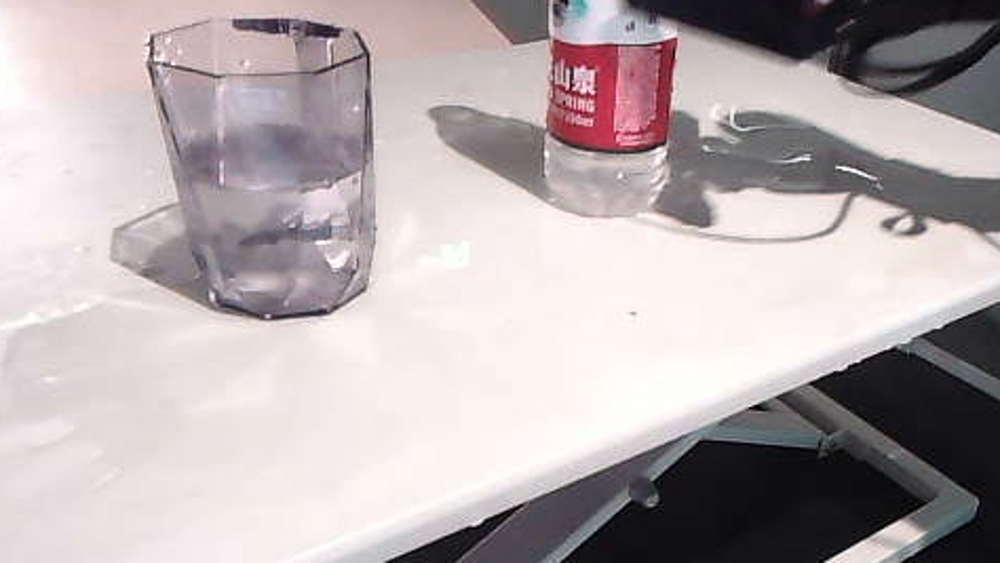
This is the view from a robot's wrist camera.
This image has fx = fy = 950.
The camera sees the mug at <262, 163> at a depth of 36 centimetres.
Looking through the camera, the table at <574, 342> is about 40 centimetres away.
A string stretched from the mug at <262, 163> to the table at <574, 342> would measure 14 centimetres.
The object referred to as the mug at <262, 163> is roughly 12 centimetres long.
